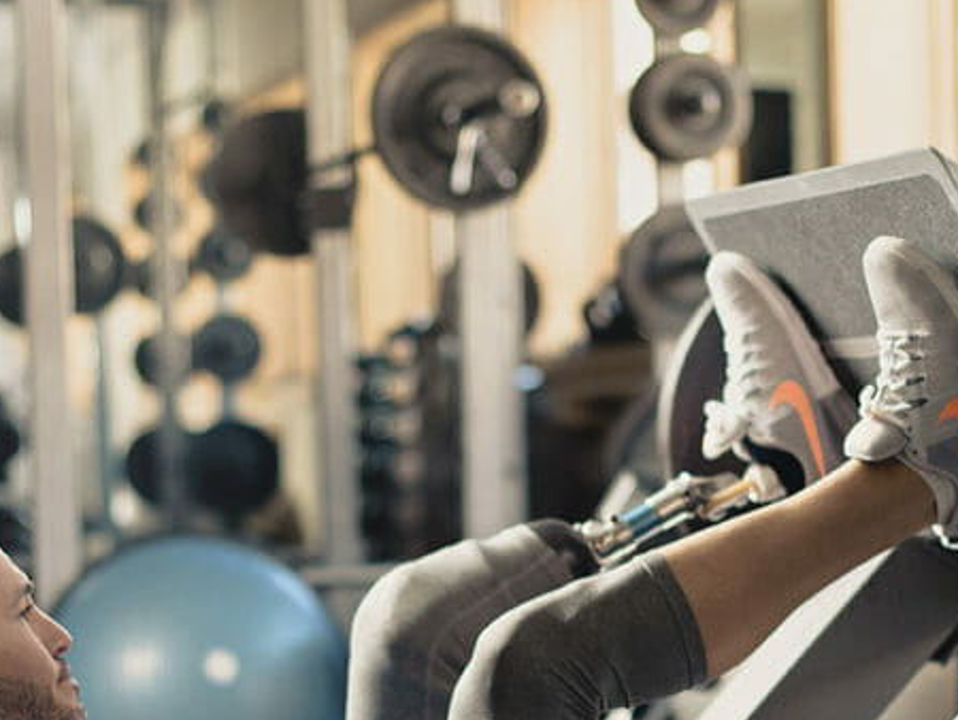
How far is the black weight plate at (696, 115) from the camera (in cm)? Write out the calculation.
Endpoints: (627, 110), (750, 110)
True size ≈ 28.0 cm
Size in the image = 750 - 627 = 123 px
Focal length ≈ 2240 px
Depth = focal length · true size / size in the image = 2240 · 28.0 / 123 = 509.9 cm
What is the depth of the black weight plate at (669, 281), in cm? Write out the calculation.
Endpoints: (663, 205), (663, 341)
True size ≈ 30.9 cm
Size in the image = 341 - 205 = 136 px
Depth = focal length · true size / size in the image = 2240 · 30.9 / 136 = 508.9 cm
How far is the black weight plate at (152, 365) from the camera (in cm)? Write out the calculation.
Endpoints: (132, 360), (193, 360)
True size ≈ 20.2 cm
Size in the image = 193 - 132 = 61 px
Depth = focal length · true size / size in the image = 2240 · 20.2 / 61 = 741.8 cm
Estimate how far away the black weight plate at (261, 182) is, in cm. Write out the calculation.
Endpoints: (277, 107), (277, 257)
True size ≈ 39.4 cm
Size in the image = 257 - 107 = 150 px
Depth = focal length · true size / size in the image = 2240 · 39.4 / 150 = 588.4 cm
